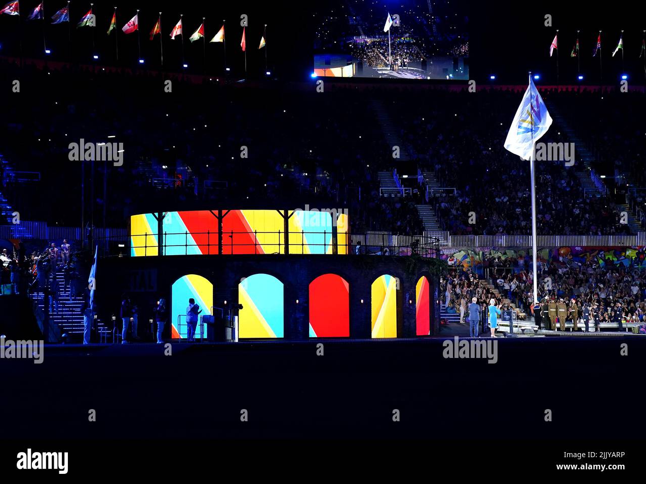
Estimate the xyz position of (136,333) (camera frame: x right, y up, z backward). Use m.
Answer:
(-7.82, -3.84, -35.14)

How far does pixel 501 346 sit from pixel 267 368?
31.8 ft

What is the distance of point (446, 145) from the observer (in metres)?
68.2

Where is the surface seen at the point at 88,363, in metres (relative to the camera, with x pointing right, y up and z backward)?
(-6.50, -3.36, -23.19)

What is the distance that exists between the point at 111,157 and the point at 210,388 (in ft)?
120

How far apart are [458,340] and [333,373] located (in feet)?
32.6

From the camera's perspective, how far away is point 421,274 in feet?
132

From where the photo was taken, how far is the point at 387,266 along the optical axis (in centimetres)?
3795

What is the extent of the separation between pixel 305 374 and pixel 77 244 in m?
28.9

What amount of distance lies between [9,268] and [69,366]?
1533 centimetres

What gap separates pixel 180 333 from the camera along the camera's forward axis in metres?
36.0

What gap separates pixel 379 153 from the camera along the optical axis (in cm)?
6570

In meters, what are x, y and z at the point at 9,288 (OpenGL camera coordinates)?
(-12.73, -1.90, -33.97)

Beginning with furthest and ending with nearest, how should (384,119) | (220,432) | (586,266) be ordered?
1. (384,119)
2. (586,266)
3. (220,432)

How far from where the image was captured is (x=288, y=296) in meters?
36.3

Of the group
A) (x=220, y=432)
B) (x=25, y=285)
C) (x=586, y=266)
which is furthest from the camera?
(x=586, y=266)

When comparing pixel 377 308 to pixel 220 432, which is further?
pixel 377 308

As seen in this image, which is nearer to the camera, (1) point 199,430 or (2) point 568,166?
(1) point 199,430

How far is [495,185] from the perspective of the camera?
60565 millimetres

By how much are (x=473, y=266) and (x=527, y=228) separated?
169 inches

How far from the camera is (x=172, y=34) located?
196 ft

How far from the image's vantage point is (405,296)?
1516 inches

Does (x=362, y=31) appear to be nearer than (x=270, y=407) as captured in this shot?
No
